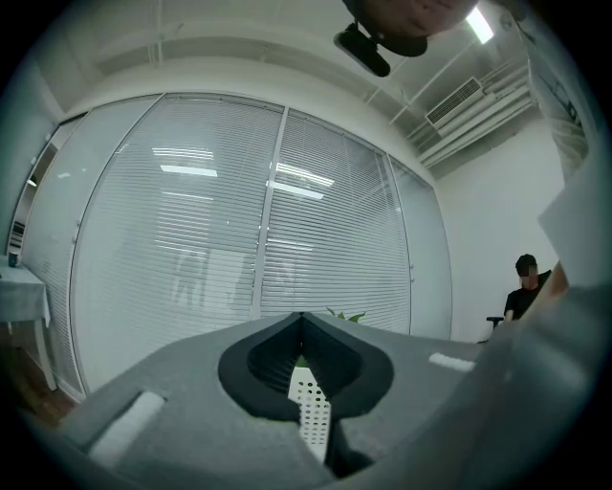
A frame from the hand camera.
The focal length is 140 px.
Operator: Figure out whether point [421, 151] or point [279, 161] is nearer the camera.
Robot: point [279, 161]
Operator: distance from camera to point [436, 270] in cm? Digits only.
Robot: 117.5
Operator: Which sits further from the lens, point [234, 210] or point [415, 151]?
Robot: point [415, 151]
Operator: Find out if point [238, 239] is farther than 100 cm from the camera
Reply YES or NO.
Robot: NO
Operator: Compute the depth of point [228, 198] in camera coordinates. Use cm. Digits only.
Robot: 62.9
